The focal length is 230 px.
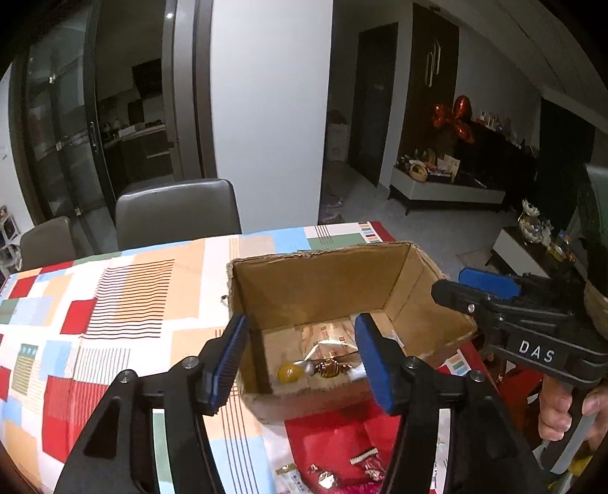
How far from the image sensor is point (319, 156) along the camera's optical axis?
1235 millimetres

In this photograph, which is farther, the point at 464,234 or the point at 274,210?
the point at 464,234

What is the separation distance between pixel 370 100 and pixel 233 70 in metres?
2.285

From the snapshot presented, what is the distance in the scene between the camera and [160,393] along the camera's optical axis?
64mm

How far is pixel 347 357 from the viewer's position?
11.55 inches

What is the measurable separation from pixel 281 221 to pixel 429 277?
1262 mm

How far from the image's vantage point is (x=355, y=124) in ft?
9.503

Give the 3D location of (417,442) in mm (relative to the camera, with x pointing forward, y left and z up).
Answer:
(44, -33, -52)

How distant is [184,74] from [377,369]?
1.429 metres

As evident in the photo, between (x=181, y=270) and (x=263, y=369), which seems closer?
(x=263, y=369)

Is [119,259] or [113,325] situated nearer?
[113,325]

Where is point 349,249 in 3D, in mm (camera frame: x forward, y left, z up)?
(269, -56, 10)

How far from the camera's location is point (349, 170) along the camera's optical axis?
121.12 inches

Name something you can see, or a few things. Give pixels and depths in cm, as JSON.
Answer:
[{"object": "gold-brown wrapped candy", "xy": [330, 368], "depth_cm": 28.6}, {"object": "tablecloth", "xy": [114, 304], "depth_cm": 35.7}, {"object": "yellow ball snack", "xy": [286, 373], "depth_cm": 27.6}, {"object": "open cardboard box", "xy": [327, 277], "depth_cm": 28.8}]

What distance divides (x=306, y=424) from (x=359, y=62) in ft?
11.953

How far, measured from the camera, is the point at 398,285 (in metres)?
0.328

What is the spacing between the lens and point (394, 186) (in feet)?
7.443

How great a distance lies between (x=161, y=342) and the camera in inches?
12.37
